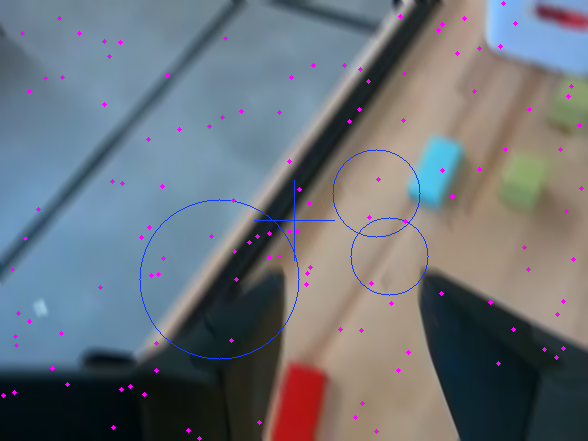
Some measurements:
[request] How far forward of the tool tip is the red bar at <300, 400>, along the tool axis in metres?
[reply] 0.132 meters.
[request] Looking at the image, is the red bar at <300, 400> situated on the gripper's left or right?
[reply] Left.
